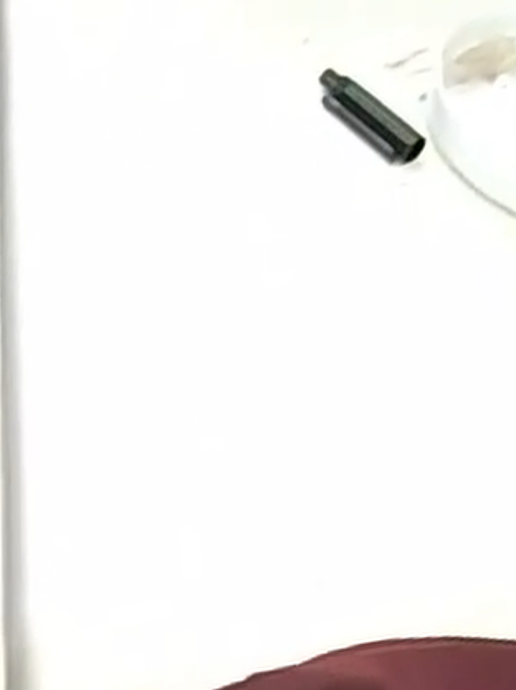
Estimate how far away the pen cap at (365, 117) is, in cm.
43.5
